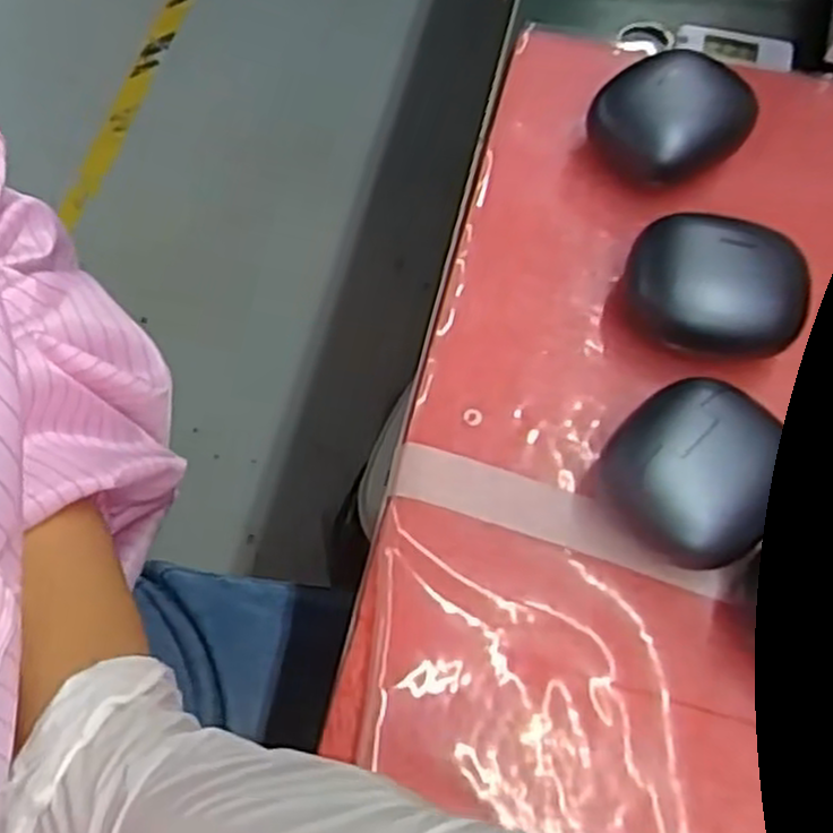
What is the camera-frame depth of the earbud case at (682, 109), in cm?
32.9
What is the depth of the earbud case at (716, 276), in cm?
29.4
